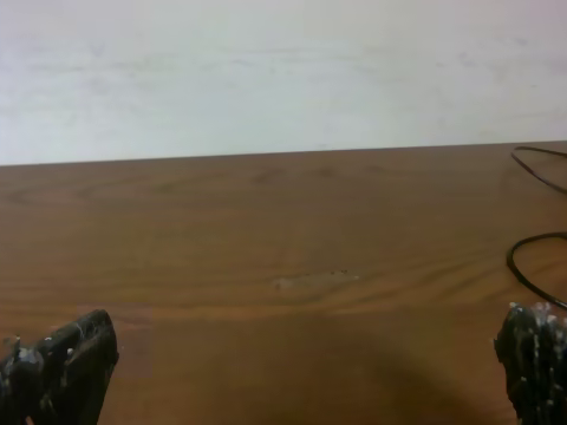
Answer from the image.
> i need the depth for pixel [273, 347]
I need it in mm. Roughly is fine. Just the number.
298
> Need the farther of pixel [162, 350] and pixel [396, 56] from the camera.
pixel [396, 56]
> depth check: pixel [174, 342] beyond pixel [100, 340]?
Yes.
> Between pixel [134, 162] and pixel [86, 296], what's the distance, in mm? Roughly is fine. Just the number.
303
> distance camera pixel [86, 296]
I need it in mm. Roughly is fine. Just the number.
355
